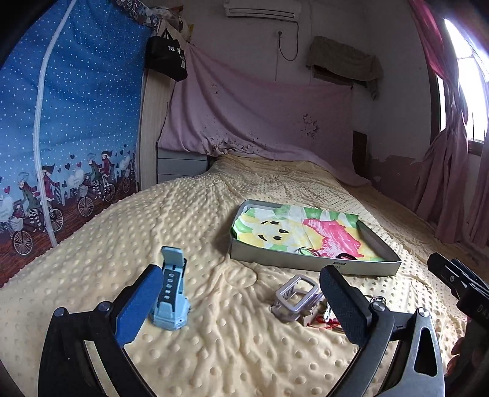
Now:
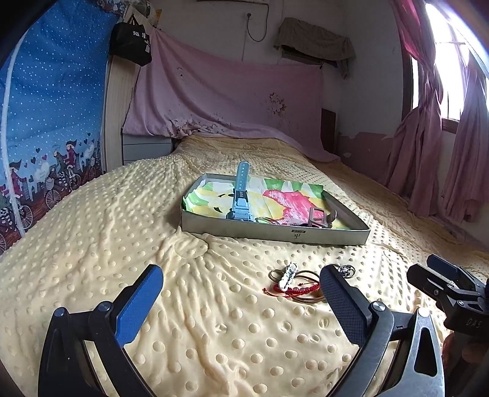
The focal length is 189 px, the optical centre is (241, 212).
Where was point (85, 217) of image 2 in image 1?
[129, 236]
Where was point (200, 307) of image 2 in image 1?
[253, 335]
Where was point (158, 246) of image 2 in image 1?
[208, 274]
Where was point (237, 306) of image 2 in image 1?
[286, 335]
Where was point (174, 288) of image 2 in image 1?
[229, 317]
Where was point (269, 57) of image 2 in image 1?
[302, 77]
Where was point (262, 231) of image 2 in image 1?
[306, 262]
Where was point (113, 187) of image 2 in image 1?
[155, 206]
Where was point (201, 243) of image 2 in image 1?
[249, 273]
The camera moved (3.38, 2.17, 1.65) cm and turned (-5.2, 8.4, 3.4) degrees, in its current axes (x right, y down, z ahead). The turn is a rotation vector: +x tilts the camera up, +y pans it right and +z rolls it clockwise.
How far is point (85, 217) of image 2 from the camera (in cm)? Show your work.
Same point in image 1: (129, 236)
Lens distortion: too large to triangulate
Depth ≈ 23.9 cm
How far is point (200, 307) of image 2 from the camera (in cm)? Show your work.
Same point in image 1: (253, 335)
Lens distortion: too large to triangulate
Depth ≈ 15.8 cm
